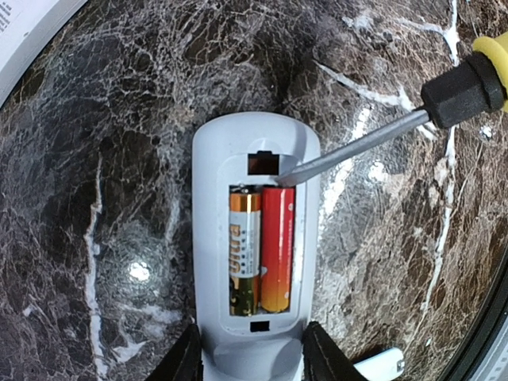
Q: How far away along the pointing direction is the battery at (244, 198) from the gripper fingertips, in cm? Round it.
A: 1 cm.
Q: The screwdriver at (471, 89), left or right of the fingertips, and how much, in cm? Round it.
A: Right: 5 cm.
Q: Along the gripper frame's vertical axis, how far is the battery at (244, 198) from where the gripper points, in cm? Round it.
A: Up: 5 cm.
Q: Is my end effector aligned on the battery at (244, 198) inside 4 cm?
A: No.
